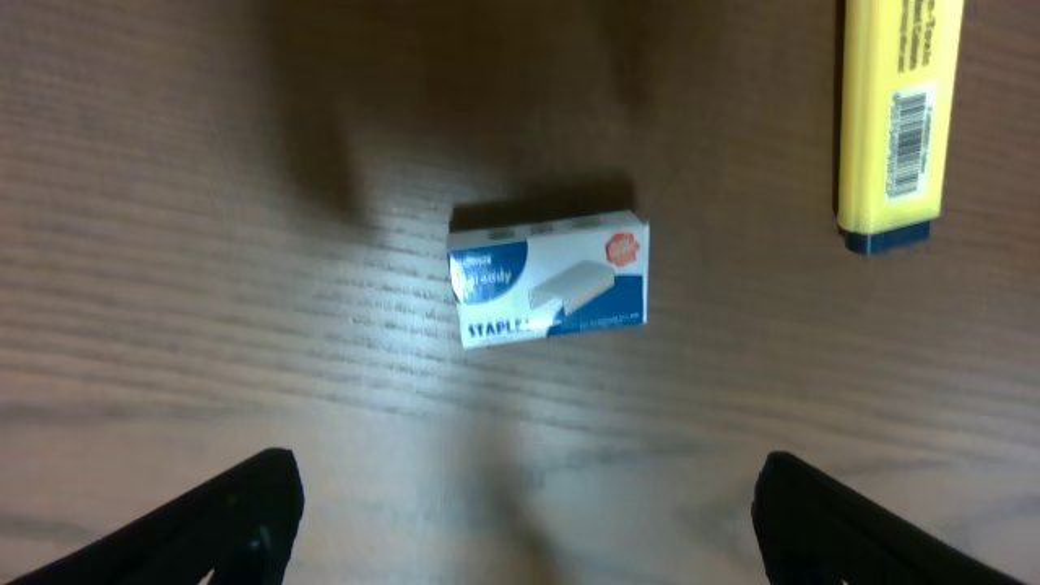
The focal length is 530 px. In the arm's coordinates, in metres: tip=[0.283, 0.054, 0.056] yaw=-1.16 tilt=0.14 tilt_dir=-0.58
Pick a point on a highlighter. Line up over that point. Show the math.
Highlighter: pixel (901, 31)
Spot straight below the gripper: (498, 343)
Offset right in the image ≈ 0.096 m
Offset up in the image ≈ 0.079 m
Image right, in the arm's axes = (cos(yaw), sin(yaw)) = (cos(-1.16), sin(-1.16)) = (0.399, -0.917)
Image up, in the arm's axes = (-sin(yaw), cos(yaw)) = (0.917, 0.399)
Move = offset right × image right + offset up × image up = 0.096 × (0.399, -0.917) + 0.079 × (0.917, 0.399) = (0.111, -0.057) m
New position = tip + move = (0.283, 0.054) + (0.111, -0.057) = (0.394, -0.003) m
Length of the move = √(0.111² + (-0.057)²) = 0.125 m
Lined up already (within 0.02 m)? 0.125 ≥ 0.02, so no
